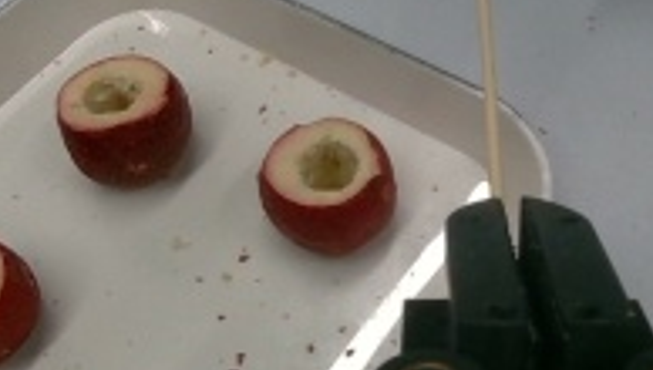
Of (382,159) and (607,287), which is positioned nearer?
(607,287)

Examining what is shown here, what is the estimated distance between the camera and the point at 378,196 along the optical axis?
0.162 meters

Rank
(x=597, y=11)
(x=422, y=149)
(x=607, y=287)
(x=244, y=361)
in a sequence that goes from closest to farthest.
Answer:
(x=607, y=287), (x=244, y=361), (x=422, y=149), (x=597, y=11)

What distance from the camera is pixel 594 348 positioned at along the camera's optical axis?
0.070 meters

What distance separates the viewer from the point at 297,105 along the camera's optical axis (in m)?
0.199

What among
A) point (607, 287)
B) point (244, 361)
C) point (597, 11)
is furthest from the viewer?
point (597, 11)

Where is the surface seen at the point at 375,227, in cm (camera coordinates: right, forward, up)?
(1.1, 16.5, -1.0)

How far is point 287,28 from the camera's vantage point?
20.1 centimetres

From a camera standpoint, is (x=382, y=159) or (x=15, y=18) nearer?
(x=382, y=159)

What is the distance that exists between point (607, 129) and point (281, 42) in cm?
9.2

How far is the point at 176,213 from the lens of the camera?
184 millimetres

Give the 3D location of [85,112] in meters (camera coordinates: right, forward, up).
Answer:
(-0.054, 0.178, 0.016)

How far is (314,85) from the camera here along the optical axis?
20.3cm

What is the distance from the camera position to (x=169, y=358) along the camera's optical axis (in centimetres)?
16.5

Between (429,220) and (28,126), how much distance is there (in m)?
0.108

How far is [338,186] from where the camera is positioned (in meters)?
0.164

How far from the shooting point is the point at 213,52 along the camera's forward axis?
0.697 ft

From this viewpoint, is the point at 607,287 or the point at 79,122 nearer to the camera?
the point at 607,287

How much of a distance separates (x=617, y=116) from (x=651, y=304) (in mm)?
56

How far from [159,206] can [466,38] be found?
0.097 metres

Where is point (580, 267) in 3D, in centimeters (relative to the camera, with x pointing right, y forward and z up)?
(2.9, 8.1, -1.0)

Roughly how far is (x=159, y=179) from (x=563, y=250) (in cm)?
12.6

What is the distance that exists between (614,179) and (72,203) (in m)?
0.136
